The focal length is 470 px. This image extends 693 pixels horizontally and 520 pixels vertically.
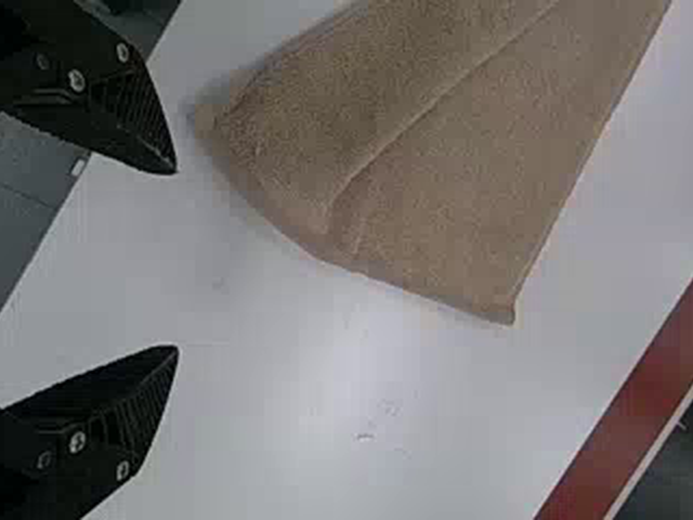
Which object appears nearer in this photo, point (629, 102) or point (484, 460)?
point (629, 102)

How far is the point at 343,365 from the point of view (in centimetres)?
35.1

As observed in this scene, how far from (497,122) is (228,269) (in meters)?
0.21

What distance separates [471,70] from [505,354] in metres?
0.24

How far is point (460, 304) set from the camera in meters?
0.38

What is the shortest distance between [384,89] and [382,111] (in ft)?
0.04

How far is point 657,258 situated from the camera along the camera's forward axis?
45.4 centimetres

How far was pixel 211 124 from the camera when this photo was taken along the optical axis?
26.2 cm

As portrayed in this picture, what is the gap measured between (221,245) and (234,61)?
10.5 cm

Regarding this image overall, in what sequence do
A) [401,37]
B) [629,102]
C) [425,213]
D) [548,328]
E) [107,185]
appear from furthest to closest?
[548,328], [629,102], [425,213], [401,37], [107,185]

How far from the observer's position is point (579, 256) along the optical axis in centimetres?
41.1

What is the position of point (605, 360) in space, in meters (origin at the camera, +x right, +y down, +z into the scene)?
(0.265, 0.103, 0.477)

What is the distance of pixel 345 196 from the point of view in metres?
0.31

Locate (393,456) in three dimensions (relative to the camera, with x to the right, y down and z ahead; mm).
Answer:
(40, 169, 404)

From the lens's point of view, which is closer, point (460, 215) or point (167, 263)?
point (167, 263)

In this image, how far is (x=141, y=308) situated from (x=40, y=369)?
0.07 m

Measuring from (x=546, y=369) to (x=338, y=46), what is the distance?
346 mm

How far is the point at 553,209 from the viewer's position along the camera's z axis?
0.38 meters

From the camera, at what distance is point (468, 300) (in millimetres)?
378

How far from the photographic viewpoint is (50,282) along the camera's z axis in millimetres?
257

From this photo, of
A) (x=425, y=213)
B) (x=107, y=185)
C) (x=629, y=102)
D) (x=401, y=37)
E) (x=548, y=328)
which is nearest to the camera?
(x=107, y=185)

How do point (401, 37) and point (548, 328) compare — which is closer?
point (401, 37)

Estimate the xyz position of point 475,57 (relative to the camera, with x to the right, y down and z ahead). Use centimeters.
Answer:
(8.5, -13.4, 30.9)
